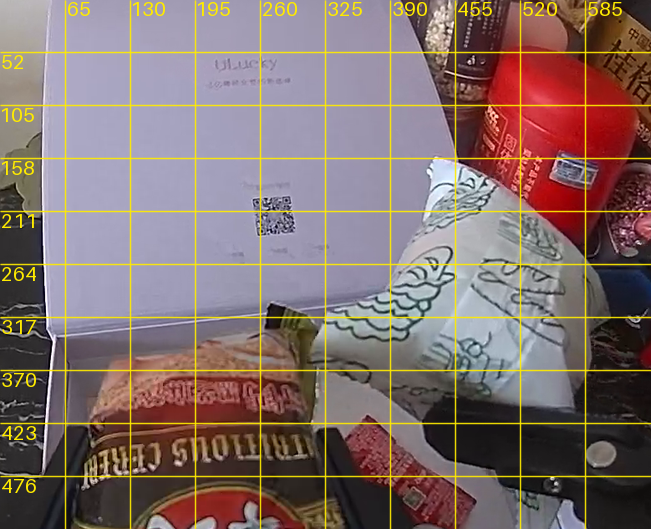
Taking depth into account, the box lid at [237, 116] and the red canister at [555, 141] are 18.1 centimetres apart.
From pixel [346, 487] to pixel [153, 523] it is 3.7 centimetres.
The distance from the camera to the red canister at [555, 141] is 27.3 centimetres.
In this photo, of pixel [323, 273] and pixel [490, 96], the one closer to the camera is pixel [323, 273].
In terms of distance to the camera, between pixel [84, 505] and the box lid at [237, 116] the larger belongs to the box lid at [237, 116].
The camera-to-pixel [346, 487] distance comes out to 9.0 centimetres.
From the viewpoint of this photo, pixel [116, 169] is 23.7 centimetres away.
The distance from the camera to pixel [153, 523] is 6.9 centimetres.
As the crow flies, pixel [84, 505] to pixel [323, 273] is 18.5 centimetres.
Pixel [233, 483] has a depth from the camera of 7.5 centimetres.
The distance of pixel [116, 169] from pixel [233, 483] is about 20.2 centimetres.
